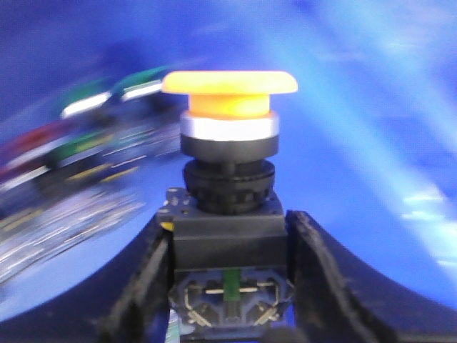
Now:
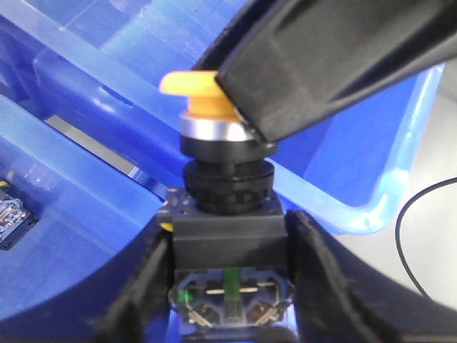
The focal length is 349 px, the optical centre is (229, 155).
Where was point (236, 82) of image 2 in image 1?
moved
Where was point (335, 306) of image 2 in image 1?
on the gripper
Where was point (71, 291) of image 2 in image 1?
on the gripper
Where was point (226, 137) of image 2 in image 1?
moved
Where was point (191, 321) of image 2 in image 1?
moved
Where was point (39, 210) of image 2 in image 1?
hidden
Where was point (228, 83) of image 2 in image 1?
moved
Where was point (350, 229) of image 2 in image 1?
out of view
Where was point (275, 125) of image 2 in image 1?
moved
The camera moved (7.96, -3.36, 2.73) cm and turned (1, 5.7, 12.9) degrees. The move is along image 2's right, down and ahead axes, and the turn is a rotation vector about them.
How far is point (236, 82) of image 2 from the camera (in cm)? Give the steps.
In image 1: it moved, so can't triangulate
Depth by eye ≈ 8.2 cm
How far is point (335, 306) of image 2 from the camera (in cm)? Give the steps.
In image 1: it moves with the camera, so can't triangulate
Depth by eye ≈ 7.2 cm
